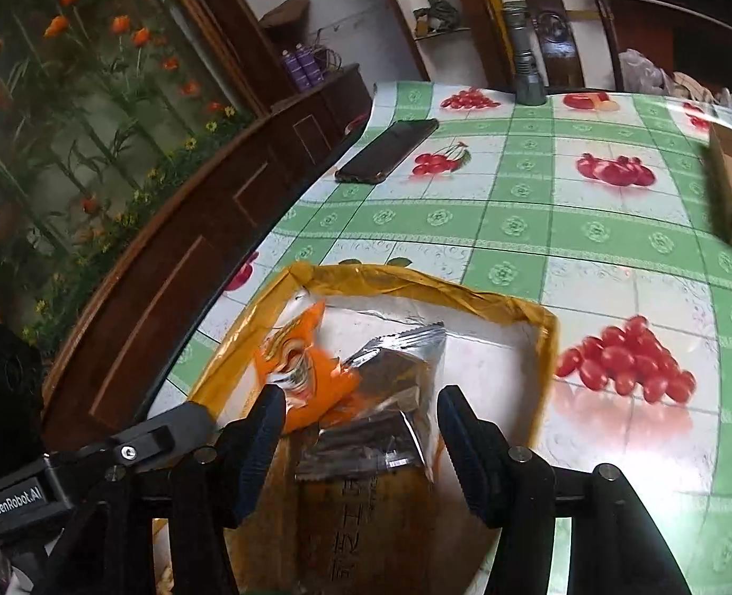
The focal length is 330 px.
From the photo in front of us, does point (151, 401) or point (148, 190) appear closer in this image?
point (151, 401)

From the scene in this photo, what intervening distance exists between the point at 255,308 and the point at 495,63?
53.84 inches

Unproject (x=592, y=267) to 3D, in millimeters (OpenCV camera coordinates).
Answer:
(156, -22, 185)

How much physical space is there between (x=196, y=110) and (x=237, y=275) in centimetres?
102.7

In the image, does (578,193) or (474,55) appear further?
(474,55)

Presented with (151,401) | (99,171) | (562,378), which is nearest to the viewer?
(562,378)

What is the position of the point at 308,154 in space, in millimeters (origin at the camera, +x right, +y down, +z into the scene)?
(-245, -617, 1302)

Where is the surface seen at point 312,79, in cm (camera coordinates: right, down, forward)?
(-22.8, -95.7, 118.3)

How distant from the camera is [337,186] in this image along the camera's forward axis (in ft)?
1.287

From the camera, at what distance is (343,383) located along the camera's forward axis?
0.154m

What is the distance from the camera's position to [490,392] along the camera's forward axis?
0.163 meters

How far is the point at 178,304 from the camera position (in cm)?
91.6

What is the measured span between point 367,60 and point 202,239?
1.188 meters

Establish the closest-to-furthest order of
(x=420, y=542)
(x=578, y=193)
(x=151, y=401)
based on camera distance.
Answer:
(x=420, y=542) < (x=578, y=193) < (x=151, y=401)

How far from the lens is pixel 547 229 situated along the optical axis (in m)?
0.222

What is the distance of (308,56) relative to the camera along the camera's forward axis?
1.110m

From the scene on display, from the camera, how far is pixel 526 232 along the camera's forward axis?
8.97 inches

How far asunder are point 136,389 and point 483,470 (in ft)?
3.479

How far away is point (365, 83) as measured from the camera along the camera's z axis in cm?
143.1

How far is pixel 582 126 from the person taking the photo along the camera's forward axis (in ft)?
0.969

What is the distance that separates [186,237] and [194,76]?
659 millimetres

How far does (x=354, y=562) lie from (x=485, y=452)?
0.095 metres

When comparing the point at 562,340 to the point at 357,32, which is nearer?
the point at 562,340
